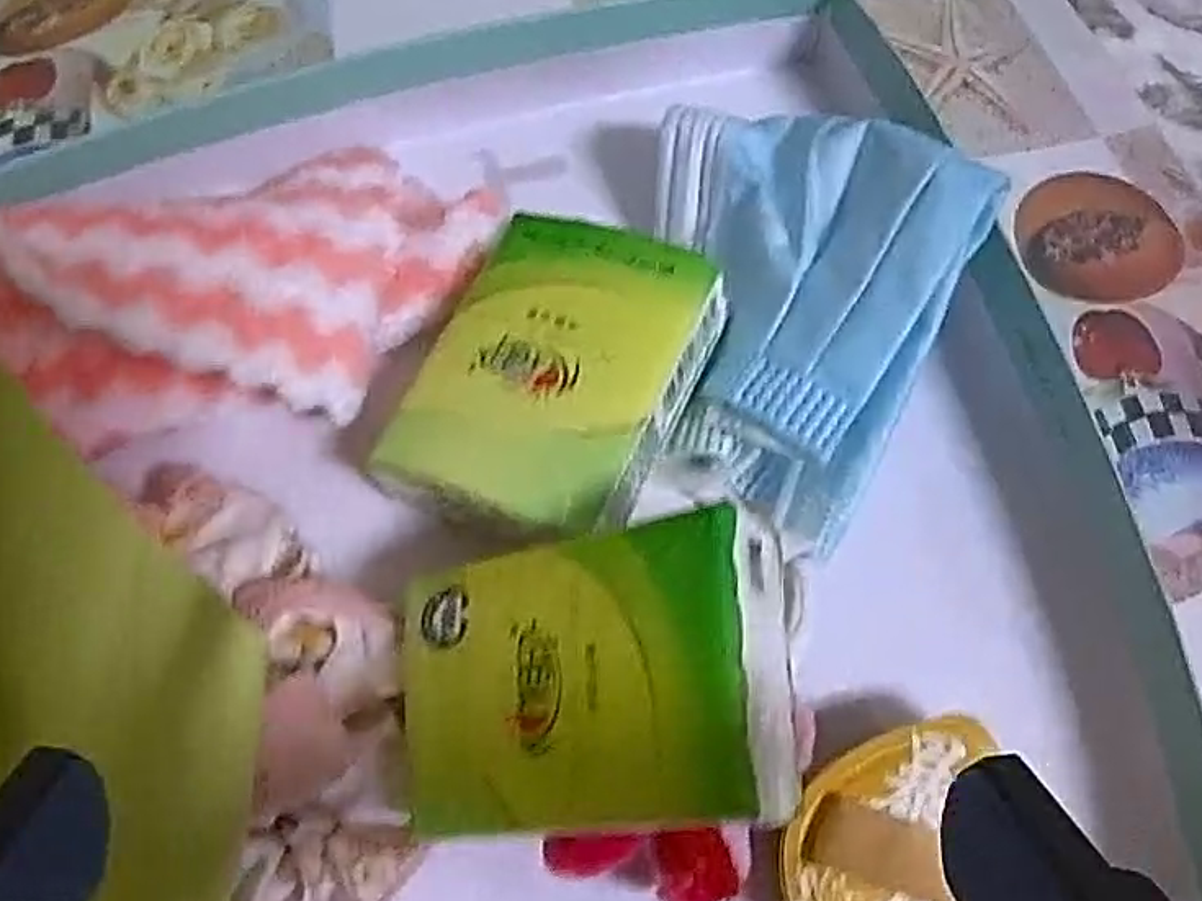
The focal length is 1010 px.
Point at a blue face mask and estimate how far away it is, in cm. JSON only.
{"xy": [826, 277], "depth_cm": 19.2}
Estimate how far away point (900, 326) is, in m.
0.182
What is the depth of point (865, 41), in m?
0.222
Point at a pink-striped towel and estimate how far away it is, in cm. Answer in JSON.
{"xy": [188, 277], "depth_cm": 17.9}
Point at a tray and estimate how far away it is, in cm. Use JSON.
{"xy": [1003, 511], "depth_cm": 20.2}
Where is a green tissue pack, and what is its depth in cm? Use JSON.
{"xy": [597, 669], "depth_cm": 15.1}
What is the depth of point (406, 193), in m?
0.225
